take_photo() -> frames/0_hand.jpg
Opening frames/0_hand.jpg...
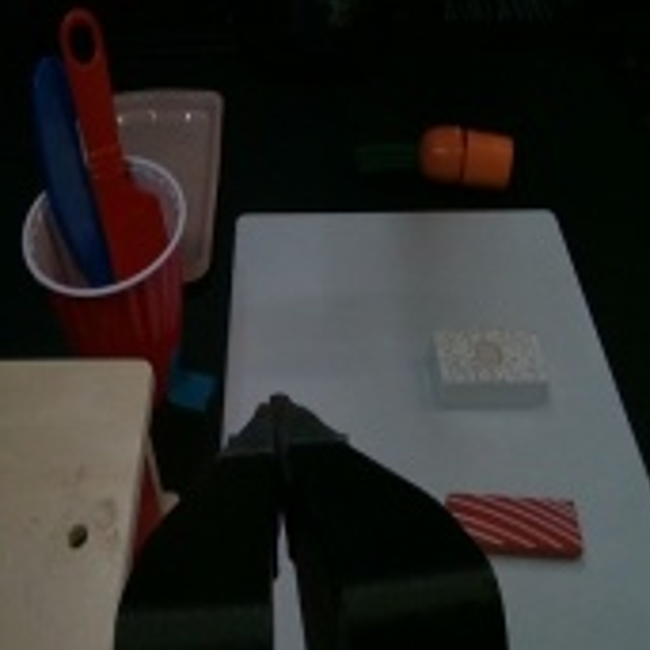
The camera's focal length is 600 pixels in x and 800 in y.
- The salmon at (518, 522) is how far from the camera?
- 35.6cm
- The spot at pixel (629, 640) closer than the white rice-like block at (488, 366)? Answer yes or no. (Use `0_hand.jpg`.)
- yes
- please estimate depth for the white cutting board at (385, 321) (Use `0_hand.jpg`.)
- 46.5cm
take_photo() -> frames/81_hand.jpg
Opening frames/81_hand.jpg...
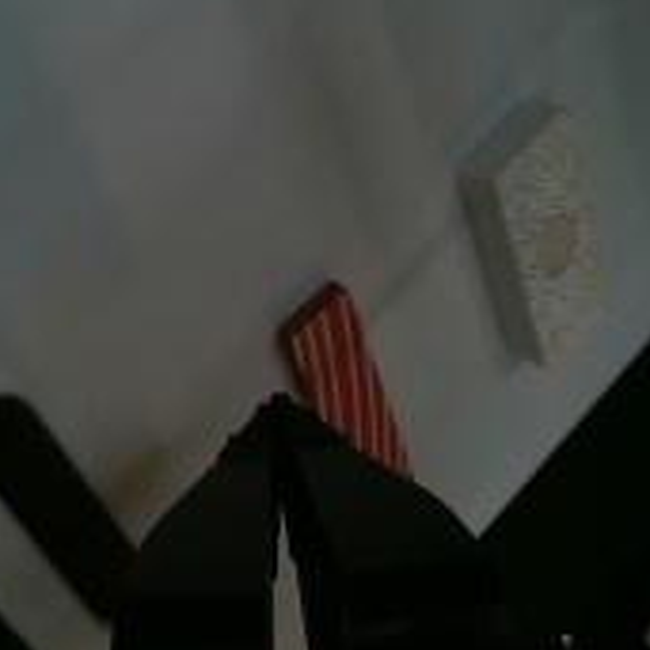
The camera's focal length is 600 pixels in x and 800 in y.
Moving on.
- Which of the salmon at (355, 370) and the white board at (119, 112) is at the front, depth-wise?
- the white board
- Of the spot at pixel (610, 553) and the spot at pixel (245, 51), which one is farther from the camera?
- the spot at pixel (610, 553)
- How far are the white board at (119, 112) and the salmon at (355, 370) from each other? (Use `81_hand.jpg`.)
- 10.4cm
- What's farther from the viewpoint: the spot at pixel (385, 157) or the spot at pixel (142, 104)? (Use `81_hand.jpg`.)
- the spot at pixel (385, 157)
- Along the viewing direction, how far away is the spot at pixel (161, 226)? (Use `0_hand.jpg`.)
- 38.9cm
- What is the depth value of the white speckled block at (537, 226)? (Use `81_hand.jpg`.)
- 23.4cm
